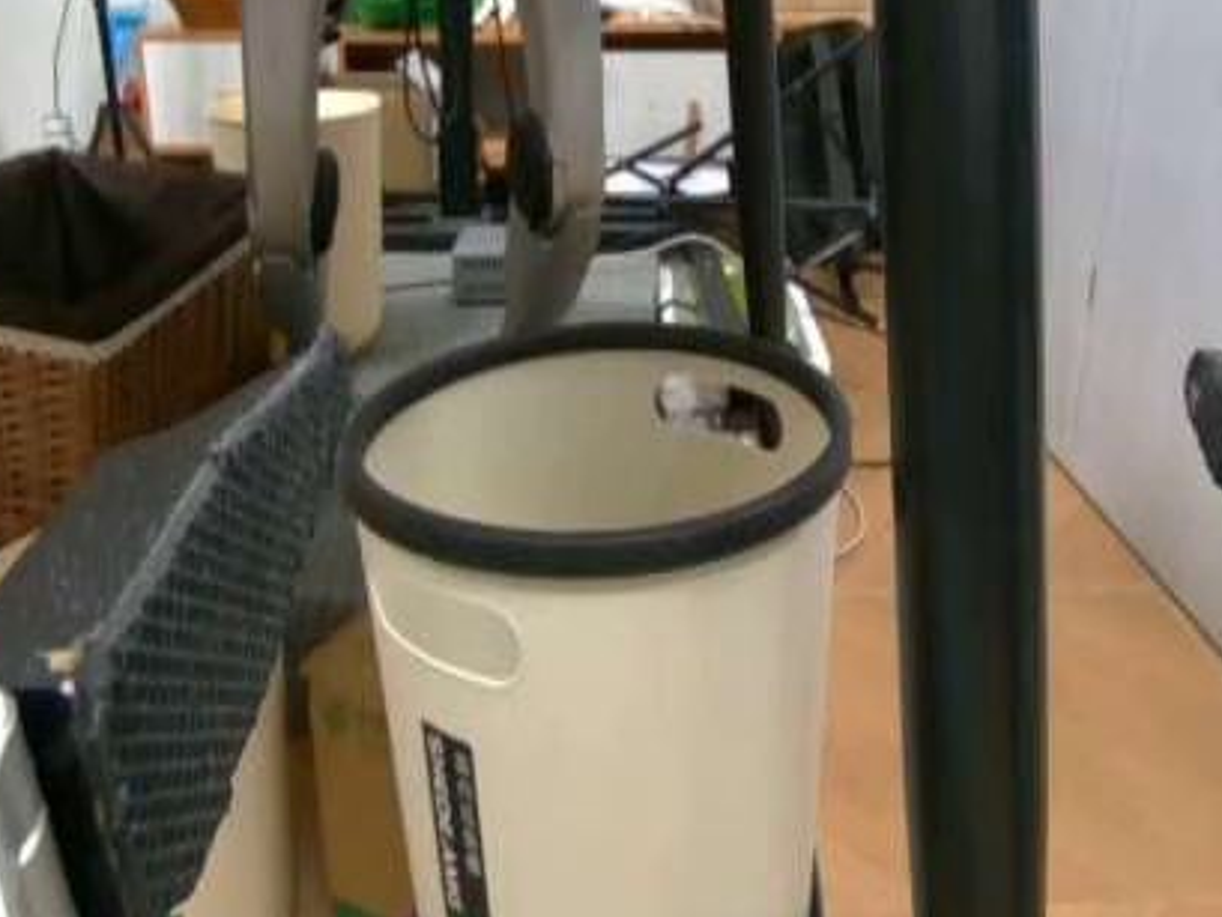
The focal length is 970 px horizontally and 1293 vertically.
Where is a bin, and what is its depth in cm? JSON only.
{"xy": [524, 643], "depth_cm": 35.8}
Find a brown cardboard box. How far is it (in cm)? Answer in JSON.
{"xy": [363, 846], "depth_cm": 72.1}
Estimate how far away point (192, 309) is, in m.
1.09
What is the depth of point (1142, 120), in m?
1.21
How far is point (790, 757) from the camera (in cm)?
41.4
